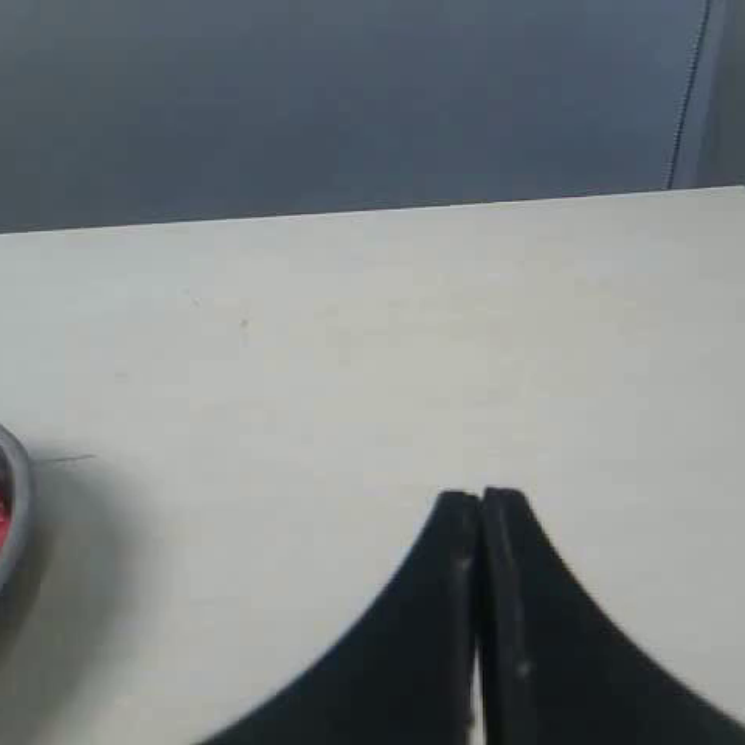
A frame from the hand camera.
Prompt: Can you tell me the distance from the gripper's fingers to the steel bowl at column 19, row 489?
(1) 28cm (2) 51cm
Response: 1

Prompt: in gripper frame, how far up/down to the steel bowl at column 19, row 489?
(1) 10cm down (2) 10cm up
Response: 1

